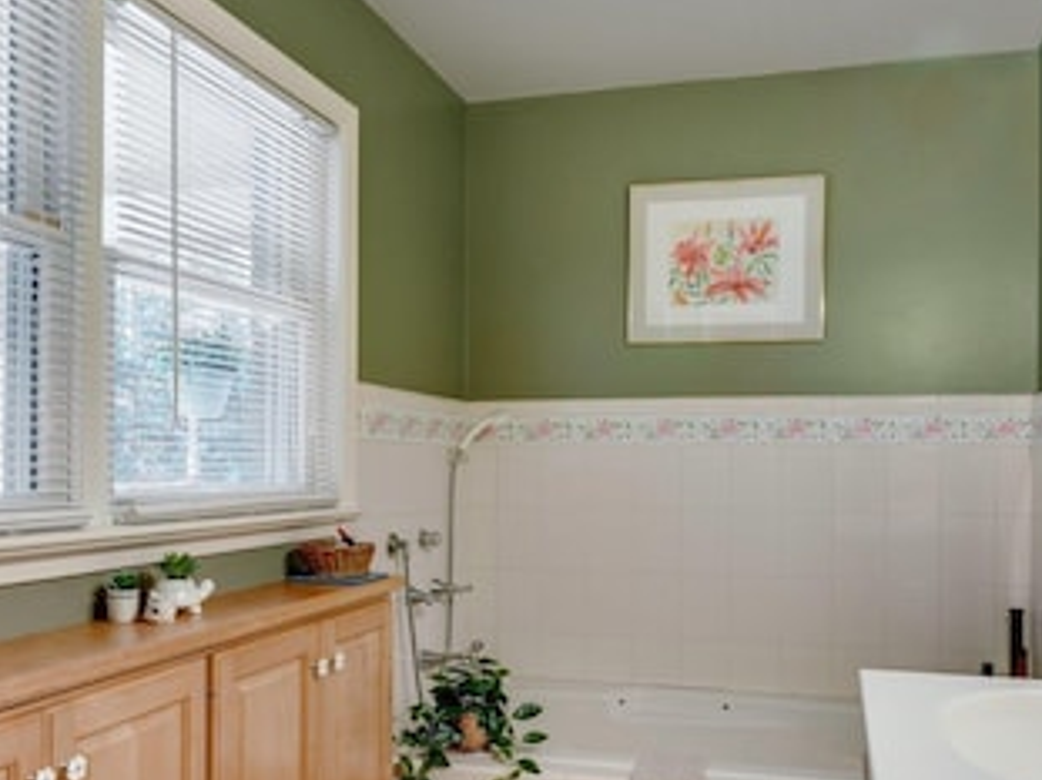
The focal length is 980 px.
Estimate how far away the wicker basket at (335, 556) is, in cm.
234.2
